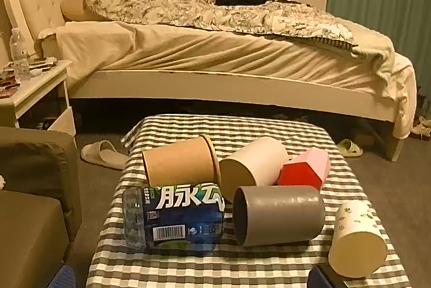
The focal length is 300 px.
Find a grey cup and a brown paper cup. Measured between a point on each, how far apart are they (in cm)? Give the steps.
Grey cup: at (279, 214), depth ≈ 31.6 cm
Brown paper cup: at (180, 161), depth ≈ 36.9 cm
Gap in the image plane ≈ 12.6 cm
Depth gap = 36.9 - 31.6 = 5.3 cm
Straight-line distance = sqrt(gap in the image plane^2 + depth gap^2) = sqrt(12.6^2 + 5.3^2) = 13.7 cm
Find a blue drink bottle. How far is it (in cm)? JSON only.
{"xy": [172, 219], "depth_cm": 31.3}
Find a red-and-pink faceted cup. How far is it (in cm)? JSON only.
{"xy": [304, 168], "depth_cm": 38.6}
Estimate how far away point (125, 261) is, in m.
0.330
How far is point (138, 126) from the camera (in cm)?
63.1
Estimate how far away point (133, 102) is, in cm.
167.1
